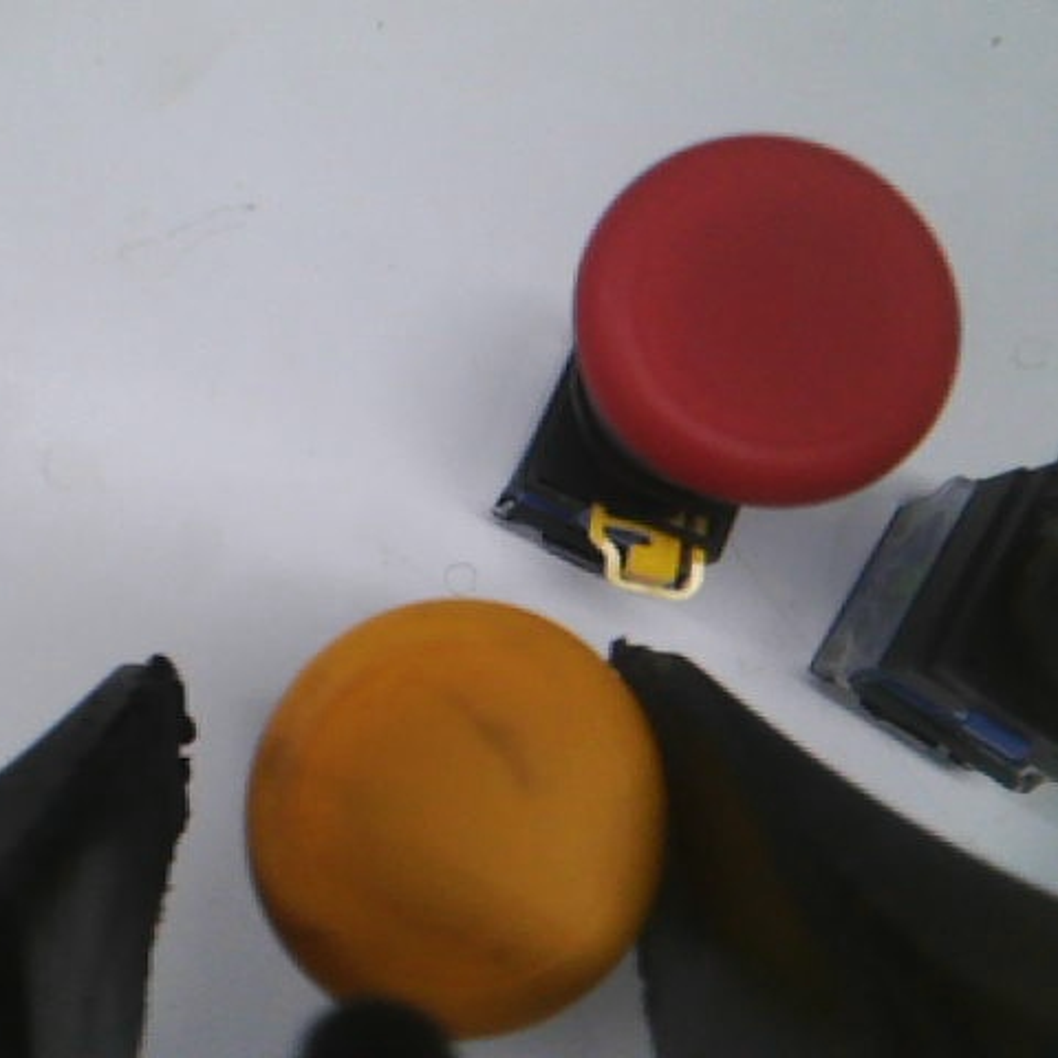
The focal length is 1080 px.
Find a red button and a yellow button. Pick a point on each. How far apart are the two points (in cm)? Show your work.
Red button: pixel (768, 314), depth: about 10.7 cm
Yellow button: pixel (455, 805), depth: about 9.9 cm
Offset across the image: about 5.6 cm
Depth offset = 10.7 - 9.9 = 0.8 cm
Total distance = sqrt(offset across the image^2 + depth offset^2) = sqrt(5.6^2 + 0.8^2) = 5.7 cm
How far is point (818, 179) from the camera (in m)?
0.110
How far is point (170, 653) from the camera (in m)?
0.173
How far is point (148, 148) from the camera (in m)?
0.190
